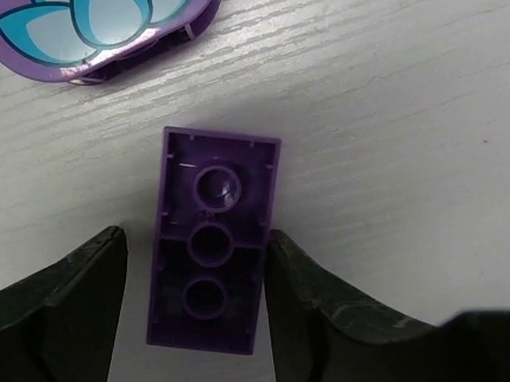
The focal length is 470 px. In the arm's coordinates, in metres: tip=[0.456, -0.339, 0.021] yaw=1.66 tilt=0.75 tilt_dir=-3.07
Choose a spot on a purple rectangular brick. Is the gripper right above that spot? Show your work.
Purple rectangular brick: at (214, 242)
Spot straight below the gripper: (193, 239)
Gap right in the image ~ 0.007 m
Gap up in the image ~ 0.003 m
Image right, in the arm's axes = (cos(yaw), sin(yaw)) = (cos(1.66), sin(1.66)) = (-0.089, 0.996)
Image up, in the arm's axes = (-sin(yaw), cos(yaw)) = (-0.996, -0.089)
Move = gap right * image right + gap up * image up = 0.007 * (-0.089, 0.996) + 0.003 * (-0.996, -0.089) = (-0.004, 0.007) m
Target = tip + move = (0.456, -0.339) + (-0.004, 0.007) = (0.452, -0.332) m
Distance to move = sqrt((-0.004)**2 + 0.007**2) = 0.008 m
Lined up (within 0.02 m)? 0.008 < 0.02, so yes
